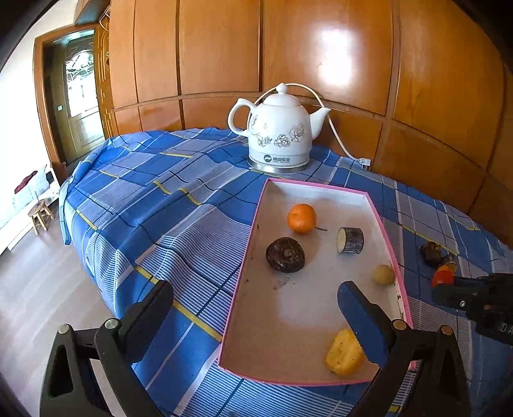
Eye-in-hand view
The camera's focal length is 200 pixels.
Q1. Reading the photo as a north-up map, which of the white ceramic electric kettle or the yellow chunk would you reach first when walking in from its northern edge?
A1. the white ceramic electric kettle

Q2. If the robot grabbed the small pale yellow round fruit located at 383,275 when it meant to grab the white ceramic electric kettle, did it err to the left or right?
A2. right

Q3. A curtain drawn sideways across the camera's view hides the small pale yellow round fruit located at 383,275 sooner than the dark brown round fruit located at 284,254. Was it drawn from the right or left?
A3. right

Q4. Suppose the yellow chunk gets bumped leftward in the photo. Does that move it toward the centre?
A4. yes

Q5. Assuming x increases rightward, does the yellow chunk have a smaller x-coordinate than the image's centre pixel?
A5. no

